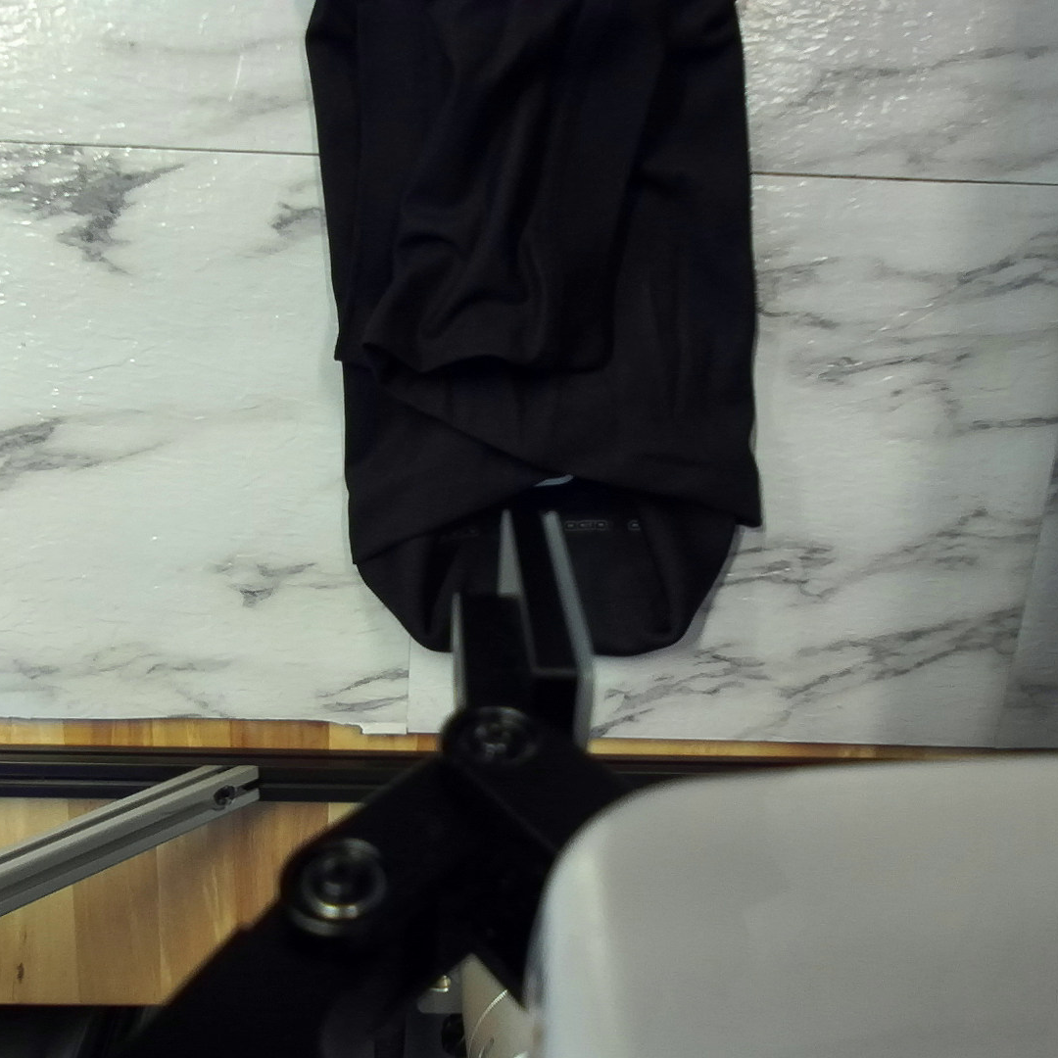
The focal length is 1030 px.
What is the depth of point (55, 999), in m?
0.572
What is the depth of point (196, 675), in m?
0.516
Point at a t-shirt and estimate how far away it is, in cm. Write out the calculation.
Location: (553, 420)
Endpoints: (339, 333), (756, 314)
Apparent size = √((756 - 339)² + (333 - 314)²) = 417 px
Real size ≈ 18.7 cm
Depth = focal length × real size / apparent size = 1030 × 18.7 / 417 = 46.2 cm
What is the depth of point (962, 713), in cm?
53.3
